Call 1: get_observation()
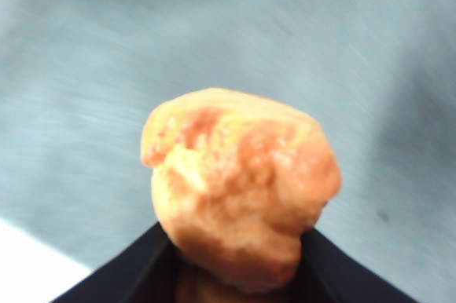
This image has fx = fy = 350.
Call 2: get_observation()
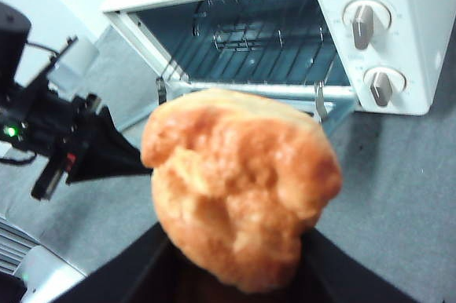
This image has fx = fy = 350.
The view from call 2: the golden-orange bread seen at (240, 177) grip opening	5 centimetres
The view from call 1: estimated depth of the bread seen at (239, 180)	8 centimetres
